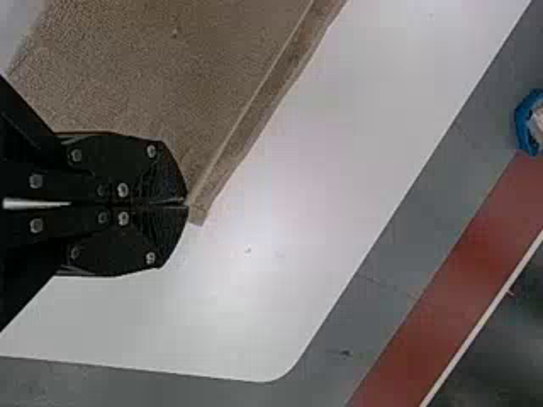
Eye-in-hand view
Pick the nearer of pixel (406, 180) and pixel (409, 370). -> pixel (406, 180)
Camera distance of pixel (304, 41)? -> About 31.9 cm.
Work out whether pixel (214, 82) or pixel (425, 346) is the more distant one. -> Looks like pixel (425, 346).
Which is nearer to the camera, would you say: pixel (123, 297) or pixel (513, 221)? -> Should be pixel (123, 297).
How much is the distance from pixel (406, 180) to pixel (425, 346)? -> Around 220.6 cm, point to point.
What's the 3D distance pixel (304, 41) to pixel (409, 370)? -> roughly 246.9 cm
